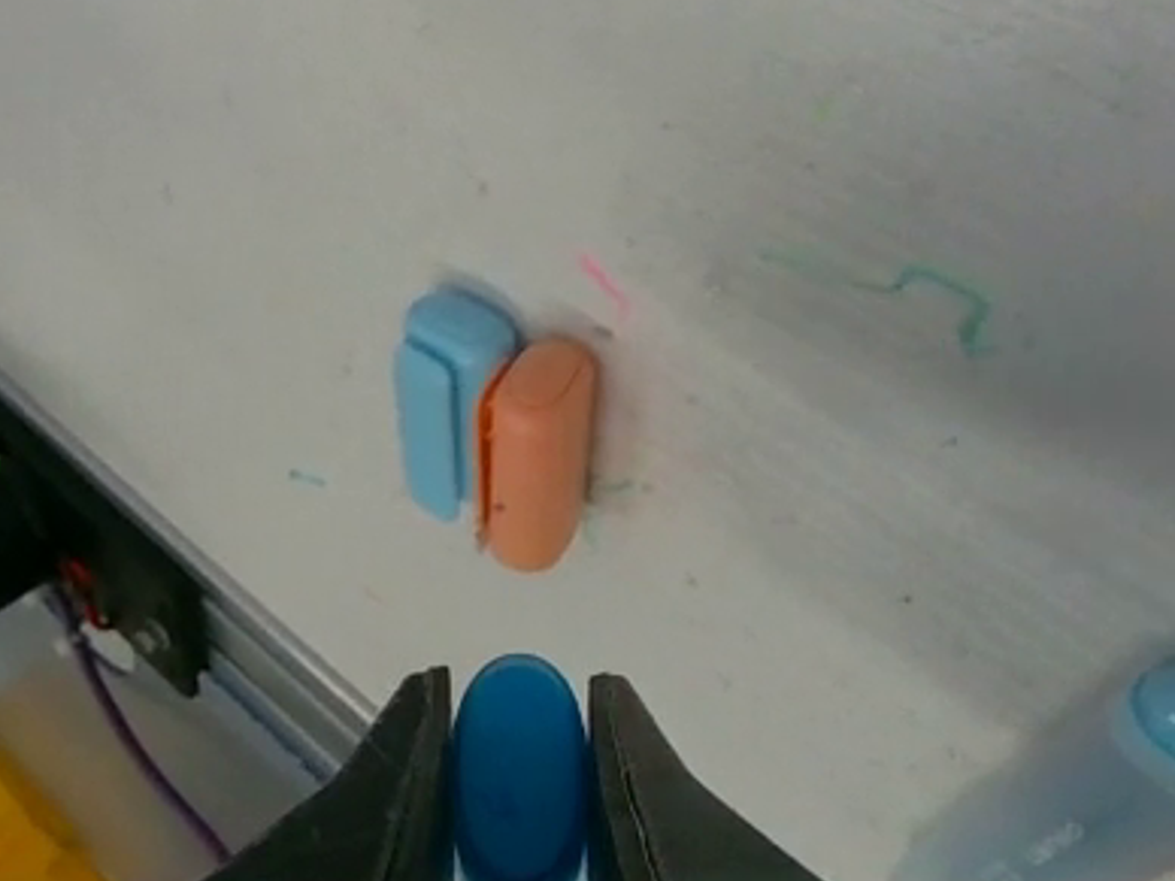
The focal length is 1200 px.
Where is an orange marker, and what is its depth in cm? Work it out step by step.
Location: (540, 407)
Opposite edges: (526, 571), (543, 341)
Span in the image = sqrt((543 - 526)^2 + (571 - 341)^2) = 231 px
Actual span ≈ 4.3 cm
Distance = focal length * actual span / span in the image = 1200 * 4.3 / 231 = 22.3 cm
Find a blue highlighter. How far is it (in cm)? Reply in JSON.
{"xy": [519, 746], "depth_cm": 13.7}
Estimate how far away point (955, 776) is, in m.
0.20
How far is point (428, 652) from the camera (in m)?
0.32
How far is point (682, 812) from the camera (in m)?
0.11
